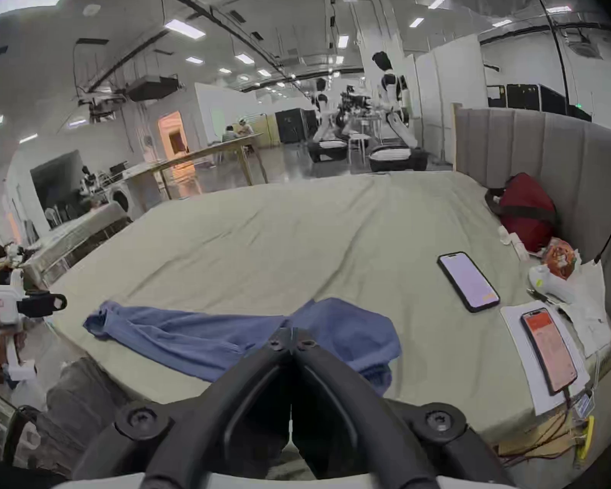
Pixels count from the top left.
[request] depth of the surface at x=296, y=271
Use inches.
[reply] ~18.9 in.
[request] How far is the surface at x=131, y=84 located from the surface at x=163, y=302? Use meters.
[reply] ~7.721 m.
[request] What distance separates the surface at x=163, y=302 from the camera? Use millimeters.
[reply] ~430 mm.
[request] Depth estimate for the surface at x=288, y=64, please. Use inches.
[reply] ~259.5 in.
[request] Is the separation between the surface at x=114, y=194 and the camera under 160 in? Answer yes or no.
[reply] Yes.
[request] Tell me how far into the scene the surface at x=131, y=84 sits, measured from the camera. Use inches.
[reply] ~150.7 in.
